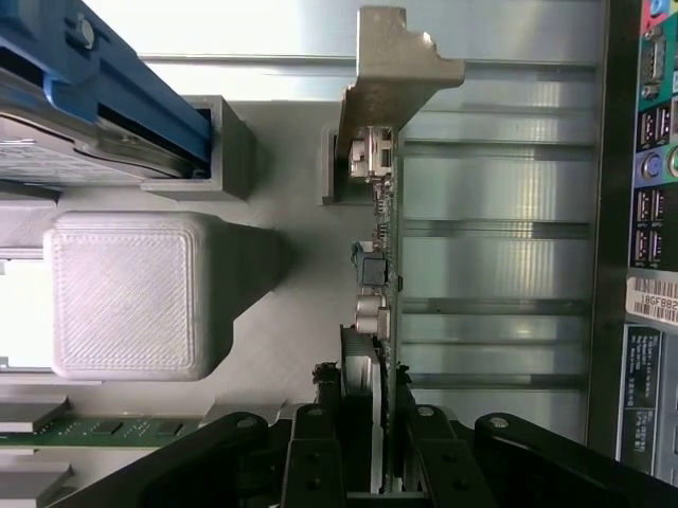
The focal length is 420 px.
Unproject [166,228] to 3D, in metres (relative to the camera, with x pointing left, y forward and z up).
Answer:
(0.027, 0.066, 0.005)

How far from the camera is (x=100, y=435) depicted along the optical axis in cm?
18.9

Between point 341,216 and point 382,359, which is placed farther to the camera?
point 341,216

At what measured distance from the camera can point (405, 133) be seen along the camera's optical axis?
20.7 centimetres

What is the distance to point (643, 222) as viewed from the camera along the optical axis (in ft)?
0.606

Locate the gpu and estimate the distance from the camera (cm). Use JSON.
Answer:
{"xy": [384, 266], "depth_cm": 13.3}

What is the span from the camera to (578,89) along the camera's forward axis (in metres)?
0.204

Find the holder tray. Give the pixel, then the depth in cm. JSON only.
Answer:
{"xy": [302, 316], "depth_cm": 20.8}

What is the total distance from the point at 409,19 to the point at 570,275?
151 millimetres

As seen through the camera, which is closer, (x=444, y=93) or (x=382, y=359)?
(x=382, y=359)

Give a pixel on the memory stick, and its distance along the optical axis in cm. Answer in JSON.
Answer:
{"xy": [105, 430], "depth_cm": 19.3}

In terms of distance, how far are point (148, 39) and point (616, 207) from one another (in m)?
0.240

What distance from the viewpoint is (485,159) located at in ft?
0.680

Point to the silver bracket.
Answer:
[396,73]

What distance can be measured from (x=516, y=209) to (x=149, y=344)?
19.0 cm

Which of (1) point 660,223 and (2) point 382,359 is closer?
(2) point 382,359

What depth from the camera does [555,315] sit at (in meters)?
0.211

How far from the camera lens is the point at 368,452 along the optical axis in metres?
0.120

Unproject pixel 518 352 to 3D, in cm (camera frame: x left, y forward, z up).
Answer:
(-9.3, 21.3, -4.8)

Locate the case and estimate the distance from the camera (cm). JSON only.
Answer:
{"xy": [648, 159], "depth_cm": 18.3}

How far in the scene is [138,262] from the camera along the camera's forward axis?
0.216ft

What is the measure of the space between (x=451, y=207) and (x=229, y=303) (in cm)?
15.4
